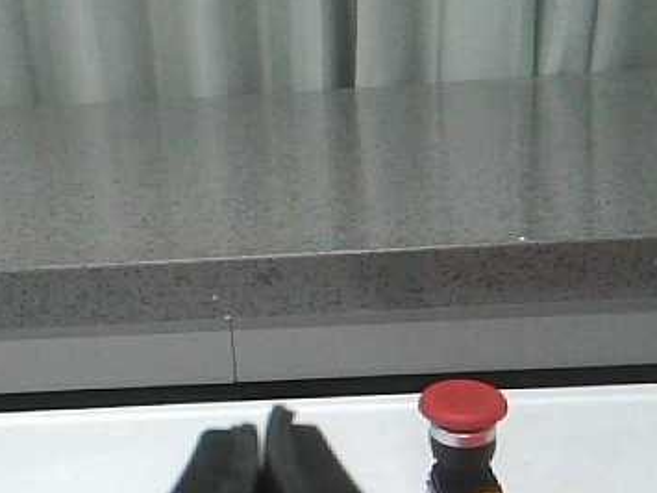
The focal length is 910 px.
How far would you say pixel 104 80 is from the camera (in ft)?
3.565

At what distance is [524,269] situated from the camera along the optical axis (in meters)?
0.541

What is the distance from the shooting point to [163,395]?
57.3 centimetres

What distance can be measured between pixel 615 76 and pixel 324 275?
2.230 ft

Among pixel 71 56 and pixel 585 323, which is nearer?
pixel 585 323

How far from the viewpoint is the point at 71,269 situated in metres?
0.531

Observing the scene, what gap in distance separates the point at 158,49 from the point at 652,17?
23.54 inches

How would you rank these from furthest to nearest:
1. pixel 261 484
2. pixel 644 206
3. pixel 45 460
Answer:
pixel 644 206
pixel 45 460
pixel 261 484

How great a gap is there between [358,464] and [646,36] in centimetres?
83.7

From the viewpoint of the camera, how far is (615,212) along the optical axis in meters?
0.584

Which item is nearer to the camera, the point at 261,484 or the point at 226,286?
the point at 261,484

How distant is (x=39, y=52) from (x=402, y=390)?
73.7cm

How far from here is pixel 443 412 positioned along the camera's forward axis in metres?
0.399

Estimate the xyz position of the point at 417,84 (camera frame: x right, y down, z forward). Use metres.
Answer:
(0.106, -0.195, 1.117)

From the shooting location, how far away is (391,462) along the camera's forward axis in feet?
1.629

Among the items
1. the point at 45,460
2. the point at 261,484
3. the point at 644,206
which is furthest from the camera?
the point at 644,206

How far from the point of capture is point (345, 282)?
54.0cm

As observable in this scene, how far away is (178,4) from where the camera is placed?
1079mm

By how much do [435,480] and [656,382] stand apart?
9.15 inches

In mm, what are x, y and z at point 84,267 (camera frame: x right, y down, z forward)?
(-145, 13, 531)

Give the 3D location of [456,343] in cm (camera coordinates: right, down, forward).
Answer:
(7.9, 6.0, 56.9)

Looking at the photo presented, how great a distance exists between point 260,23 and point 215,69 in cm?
8.6

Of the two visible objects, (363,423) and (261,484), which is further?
(363,423)
